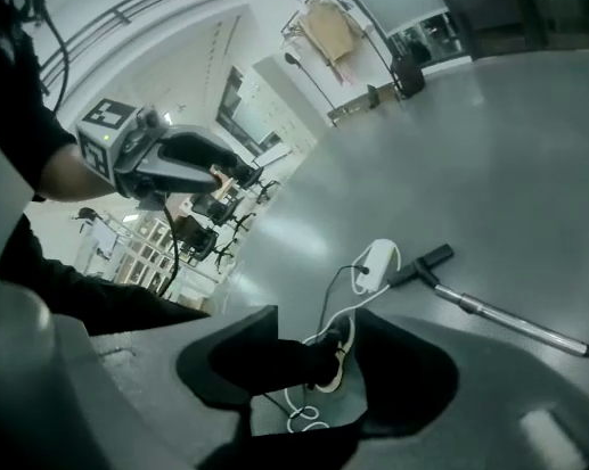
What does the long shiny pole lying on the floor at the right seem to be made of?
It seems to be made of metal.
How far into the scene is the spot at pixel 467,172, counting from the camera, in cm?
51.5 centimeters.
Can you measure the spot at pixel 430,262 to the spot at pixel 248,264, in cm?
135.9 centimeters.
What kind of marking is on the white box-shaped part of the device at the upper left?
Black and white square marker patterns
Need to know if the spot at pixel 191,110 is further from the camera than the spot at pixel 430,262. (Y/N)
Y.
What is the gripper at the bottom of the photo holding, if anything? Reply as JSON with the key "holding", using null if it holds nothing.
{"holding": null}
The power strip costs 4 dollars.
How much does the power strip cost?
4 dollars
